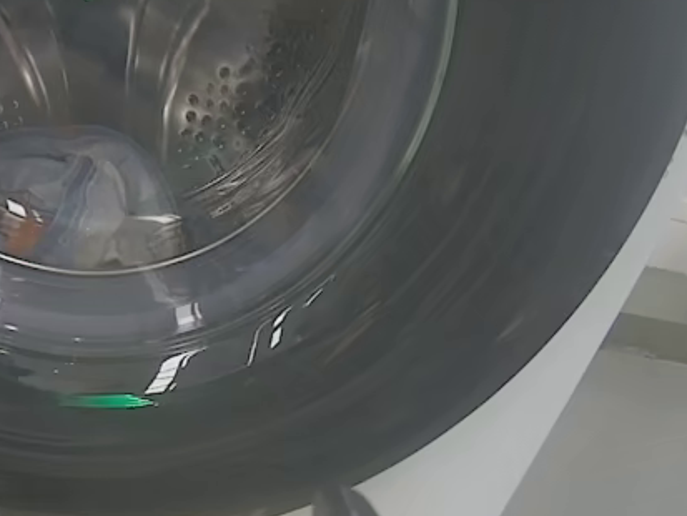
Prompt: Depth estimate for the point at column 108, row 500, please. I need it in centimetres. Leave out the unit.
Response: 38.6

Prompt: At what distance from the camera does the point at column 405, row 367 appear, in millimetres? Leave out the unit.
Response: 394

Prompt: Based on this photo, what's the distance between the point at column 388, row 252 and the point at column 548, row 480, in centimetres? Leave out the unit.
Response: 71.6

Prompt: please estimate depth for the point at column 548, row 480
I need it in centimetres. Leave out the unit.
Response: 100.9

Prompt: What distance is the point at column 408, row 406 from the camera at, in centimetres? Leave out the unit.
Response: 39.9

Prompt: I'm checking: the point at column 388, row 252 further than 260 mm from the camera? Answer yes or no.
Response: yes

